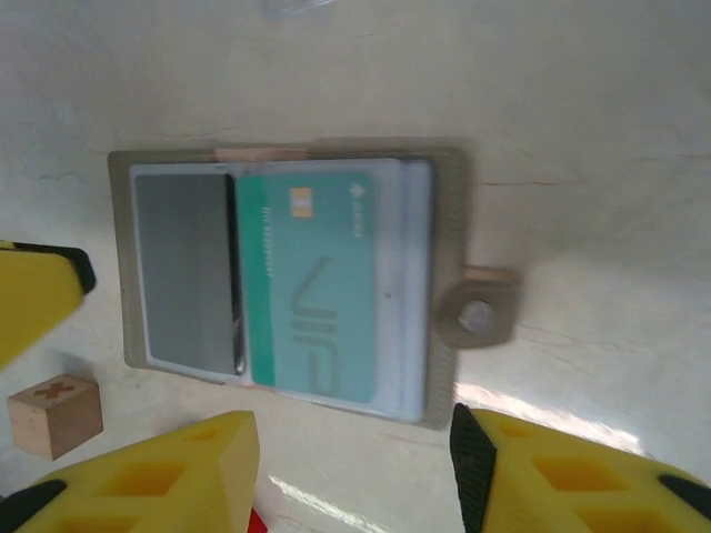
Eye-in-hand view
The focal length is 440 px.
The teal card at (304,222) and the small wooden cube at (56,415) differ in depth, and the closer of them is the teal card.
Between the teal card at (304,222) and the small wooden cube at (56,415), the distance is 17.3 cm.
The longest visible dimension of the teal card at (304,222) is 8.6 cm.
